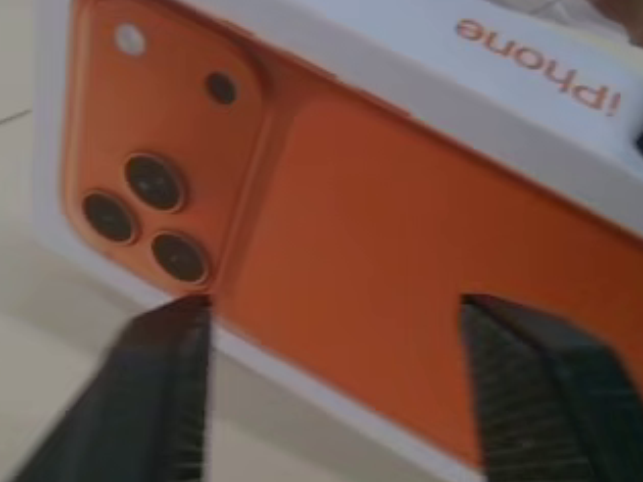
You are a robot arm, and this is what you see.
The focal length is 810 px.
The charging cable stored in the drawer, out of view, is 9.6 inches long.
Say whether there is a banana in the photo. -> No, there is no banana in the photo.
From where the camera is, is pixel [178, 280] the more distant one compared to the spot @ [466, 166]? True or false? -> true
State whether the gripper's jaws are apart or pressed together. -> Apart
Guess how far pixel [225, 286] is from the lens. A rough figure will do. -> 0.19 meters
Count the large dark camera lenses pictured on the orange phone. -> Three
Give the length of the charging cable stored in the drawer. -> 9.6 inches
